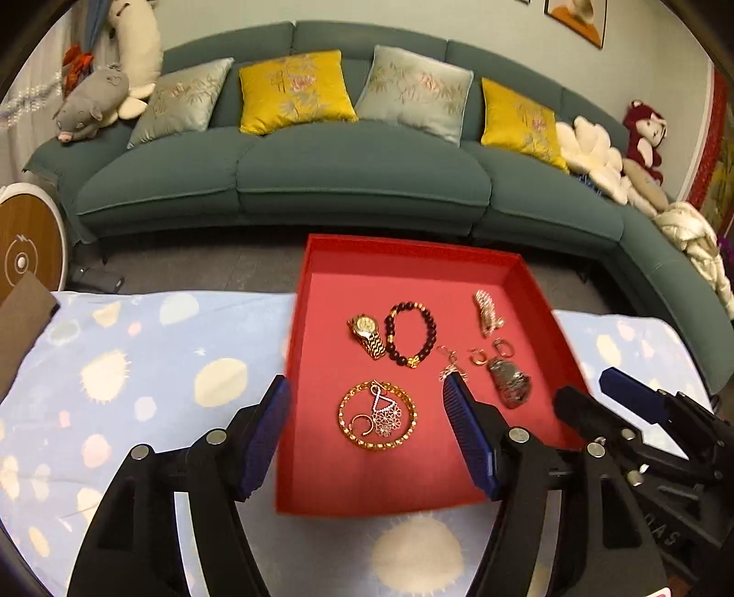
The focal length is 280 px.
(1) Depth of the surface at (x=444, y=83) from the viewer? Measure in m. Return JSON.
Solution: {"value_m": 0.805}
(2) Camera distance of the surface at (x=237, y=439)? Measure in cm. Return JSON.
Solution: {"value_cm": 7.4}
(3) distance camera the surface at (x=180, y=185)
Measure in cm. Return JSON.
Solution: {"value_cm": 59.9}
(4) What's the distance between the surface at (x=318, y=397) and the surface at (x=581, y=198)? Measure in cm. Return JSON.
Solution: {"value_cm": 107.6}
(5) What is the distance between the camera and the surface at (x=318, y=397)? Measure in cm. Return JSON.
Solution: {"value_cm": 21.0}
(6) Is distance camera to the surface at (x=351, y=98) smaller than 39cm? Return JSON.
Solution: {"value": false}
